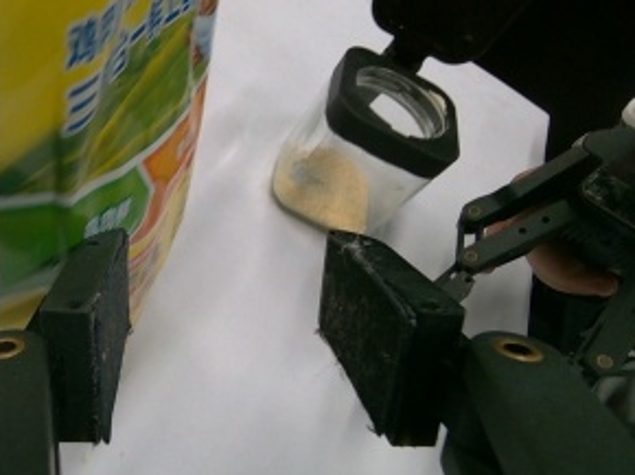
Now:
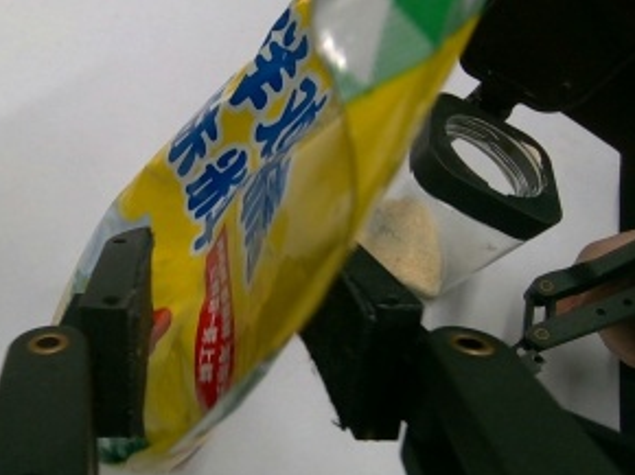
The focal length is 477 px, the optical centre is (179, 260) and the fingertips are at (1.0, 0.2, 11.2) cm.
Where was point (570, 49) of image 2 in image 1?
[467, 2]
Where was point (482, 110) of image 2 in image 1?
[396, 63]
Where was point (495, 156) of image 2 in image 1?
[407, 104]
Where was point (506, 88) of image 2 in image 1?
[417, 42]
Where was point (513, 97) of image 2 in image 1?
[424, 50]
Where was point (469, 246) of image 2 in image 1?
[386, 189]
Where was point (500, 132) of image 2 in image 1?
[411, 83]
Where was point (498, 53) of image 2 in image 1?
[406, 8]
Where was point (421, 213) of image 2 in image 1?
[342, 162]
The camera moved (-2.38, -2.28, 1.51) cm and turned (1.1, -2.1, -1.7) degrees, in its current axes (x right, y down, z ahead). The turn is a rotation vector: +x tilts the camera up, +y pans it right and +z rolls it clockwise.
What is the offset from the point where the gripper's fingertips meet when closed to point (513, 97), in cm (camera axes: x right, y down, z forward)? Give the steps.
Same point in image 1: (424, 50)
Lens distortion: small
Corrected for the turn = (424, 50) rotated by (-1.1, 2.1, 1.7) degrees = (451, 64)
Parallax in x = 451 - 513 = -62 px
Pixels from centre = 451 - 179 = 272 px
Depth = (focal length × move right - pixels from centre × move ahead) / parallax = (477 × (-2.38) - 272 × 1.51) / (-62) = (-1135.26 - 410.72) / (-62) = -1545.98 / (-62) = 24.9 cm
Right of the camera ≈ 17.6 cm
Down from the camera ≈ -8.7 cm
Offset = (right, down, depth) - fingertips = (17.6, -8.7, 24.9) - (1.0, 0.2, 11.2) = (16.6, -8.9, 13.7) cm
Would closing now pinch that exact spot? no
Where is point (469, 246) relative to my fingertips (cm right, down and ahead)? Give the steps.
Same point in image 1: (386, 189)
Lens distortion: small
Corrected for the turn = (386, 189) rotated by (-1.1, 2.1, 1.7) degrees = (408, 204)
Parallax in x = 408 - 469 = -61 px
Pixels from centre = 408 - 179 = 229 px
Depth = (focal length × move right - pixels from centre × move ahead) / parallax = (477 × (-2.38) - 229 × 1.51) / (-61) = (-1135.26 - 345.79) / (-61) = -1481.05 / (-61) = 24.3 cm
Right of the camera ≈ 14.9 cm
Down from the camera ≈ -0.8 cm
Offset = (right, down, depth) - fingertips = (14.9, -0.8, 24.3) - (1.0, 0.2, 11.2) = (13.9, -1.0, 13.1) cm
Would closing now pinch that exact spot? no
